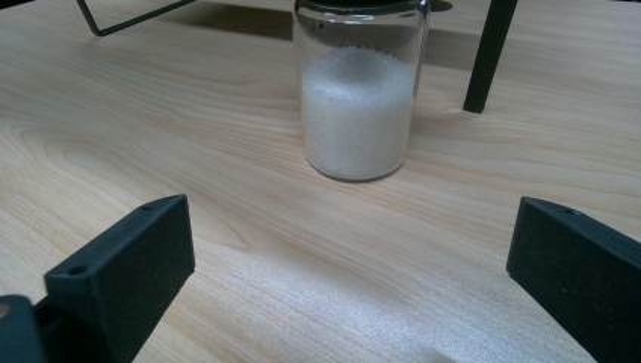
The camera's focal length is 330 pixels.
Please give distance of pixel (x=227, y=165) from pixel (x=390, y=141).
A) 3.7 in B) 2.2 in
A
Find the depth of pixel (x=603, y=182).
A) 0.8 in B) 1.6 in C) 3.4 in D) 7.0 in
D
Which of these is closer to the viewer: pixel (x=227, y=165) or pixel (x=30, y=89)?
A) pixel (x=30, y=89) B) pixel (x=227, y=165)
B
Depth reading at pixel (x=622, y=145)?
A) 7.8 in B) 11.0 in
A
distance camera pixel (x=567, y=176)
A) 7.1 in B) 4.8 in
A
